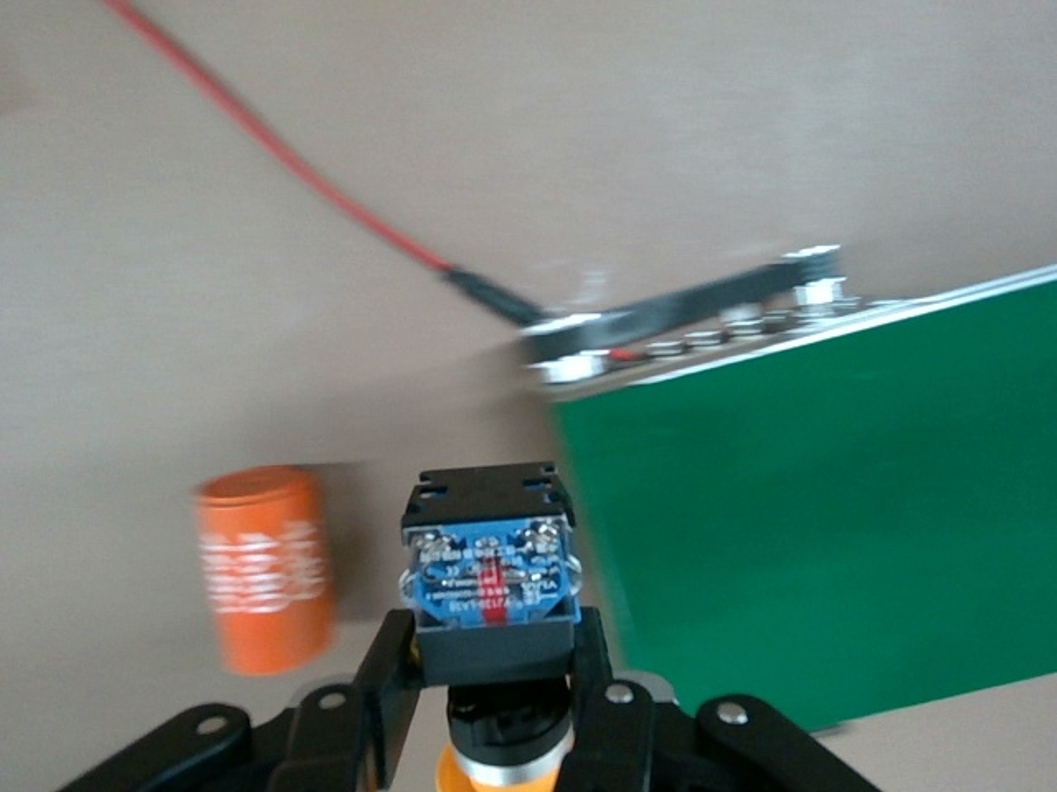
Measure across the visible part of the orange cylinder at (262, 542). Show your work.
True span ≈ 8.8 cm
Edges: (252, 468), (281, 671)
Span in pixels = √((281 − 252)² + (671 − 468)²) = 205 px
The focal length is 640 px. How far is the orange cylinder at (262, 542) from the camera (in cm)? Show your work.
Distance from the camera = focal length × true span / span in pixels = 640 × 8.8 / 205 = 27.5 cm
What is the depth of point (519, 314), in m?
0.278
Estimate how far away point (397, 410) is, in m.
0.289
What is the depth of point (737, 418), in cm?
22.0
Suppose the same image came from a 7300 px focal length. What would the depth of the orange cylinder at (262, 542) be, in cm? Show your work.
Distance from the camera = focal length × true span / span in pixels = 7300 × 8.8 / 205 = 313.4 cm
